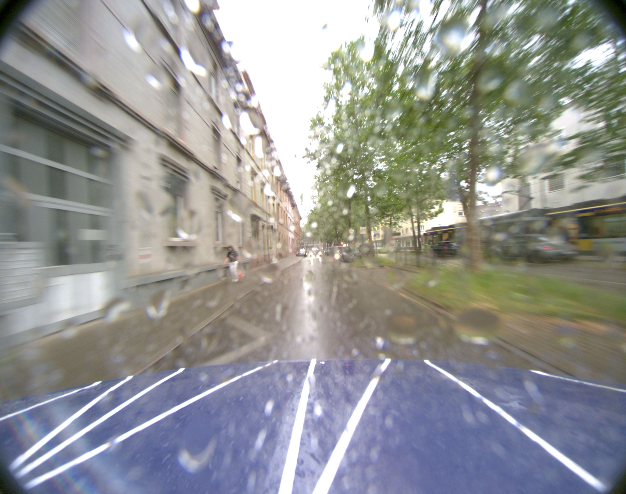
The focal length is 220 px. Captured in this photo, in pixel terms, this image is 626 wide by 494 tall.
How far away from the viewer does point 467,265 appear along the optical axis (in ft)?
18.1

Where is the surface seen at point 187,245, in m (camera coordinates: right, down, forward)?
(-4.28, -0.14, 7.44)

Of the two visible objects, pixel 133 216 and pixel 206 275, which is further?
pixel 206 275

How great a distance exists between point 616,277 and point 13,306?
15.0 m

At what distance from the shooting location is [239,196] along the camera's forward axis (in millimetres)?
13018

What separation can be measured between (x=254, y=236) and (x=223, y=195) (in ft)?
21.3

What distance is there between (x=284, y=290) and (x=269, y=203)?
51.0 ft

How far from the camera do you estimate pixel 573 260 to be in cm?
1078

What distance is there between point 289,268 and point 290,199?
26.0 meters

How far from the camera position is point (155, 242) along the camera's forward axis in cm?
594

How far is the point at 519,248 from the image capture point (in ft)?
39.2

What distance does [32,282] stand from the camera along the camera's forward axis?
350 cm

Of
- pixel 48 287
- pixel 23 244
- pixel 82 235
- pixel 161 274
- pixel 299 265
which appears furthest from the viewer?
pixel 299 265

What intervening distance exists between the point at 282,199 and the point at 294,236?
17934 mm

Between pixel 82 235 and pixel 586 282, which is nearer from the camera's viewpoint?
pixel 82 235

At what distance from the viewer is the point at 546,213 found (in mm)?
13897

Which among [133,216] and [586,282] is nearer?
[133,216]

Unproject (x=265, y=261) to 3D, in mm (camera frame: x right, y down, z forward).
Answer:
(-4316, 1033, 19305)

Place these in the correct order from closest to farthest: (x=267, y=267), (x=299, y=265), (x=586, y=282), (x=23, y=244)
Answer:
(x=23, y=244) → (x=586, y=282) → (x=267, y=267) → (x=299, y=265)

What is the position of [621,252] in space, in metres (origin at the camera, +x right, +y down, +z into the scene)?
(15.21, 0.14, 10.89)

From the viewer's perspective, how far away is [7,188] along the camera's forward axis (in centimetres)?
324

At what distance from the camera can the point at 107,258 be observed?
4.73 m

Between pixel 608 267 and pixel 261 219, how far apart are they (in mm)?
18124
